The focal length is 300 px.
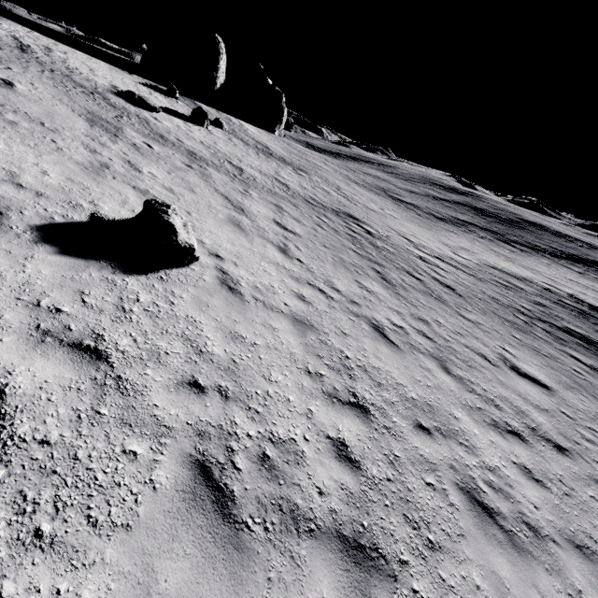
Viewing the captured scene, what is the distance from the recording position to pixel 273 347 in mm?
5578

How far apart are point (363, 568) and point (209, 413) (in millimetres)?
2427

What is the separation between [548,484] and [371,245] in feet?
39.5

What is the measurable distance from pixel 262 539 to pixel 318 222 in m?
13.8

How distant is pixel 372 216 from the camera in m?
24.1

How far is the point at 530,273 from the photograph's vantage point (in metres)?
25.5

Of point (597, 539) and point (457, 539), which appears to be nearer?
point (457, 539)

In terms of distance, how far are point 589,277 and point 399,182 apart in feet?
106

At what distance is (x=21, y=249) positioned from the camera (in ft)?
15.4

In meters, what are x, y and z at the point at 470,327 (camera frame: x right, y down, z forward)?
(6.41, 1.07, 11.18)

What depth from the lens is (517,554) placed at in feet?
13.6

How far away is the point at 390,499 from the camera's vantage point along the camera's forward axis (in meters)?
4.03

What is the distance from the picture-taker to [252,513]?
125 inches

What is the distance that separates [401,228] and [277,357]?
859 inches

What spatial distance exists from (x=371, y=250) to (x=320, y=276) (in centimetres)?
640

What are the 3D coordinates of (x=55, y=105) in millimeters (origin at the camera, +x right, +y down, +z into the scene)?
(-9069, -7224, 11141)

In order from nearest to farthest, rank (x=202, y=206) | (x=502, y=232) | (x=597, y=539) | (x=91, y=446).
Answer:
(x=91, y=446) → (x=597, y=539) → (x=202, y=206) → (x=502, y=232)

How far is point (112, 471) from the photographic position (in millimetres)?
2912

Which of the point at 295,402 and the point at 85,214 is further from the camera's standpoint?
the point at 85,214

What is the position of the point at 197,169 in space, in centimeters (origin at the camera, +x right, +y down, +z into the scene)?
(-450, -574, 1326)

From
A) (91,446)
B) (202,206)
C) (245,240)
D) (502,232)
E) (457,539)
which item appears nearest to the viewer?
(91,446)

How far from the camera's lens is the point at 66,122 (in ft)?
33.6
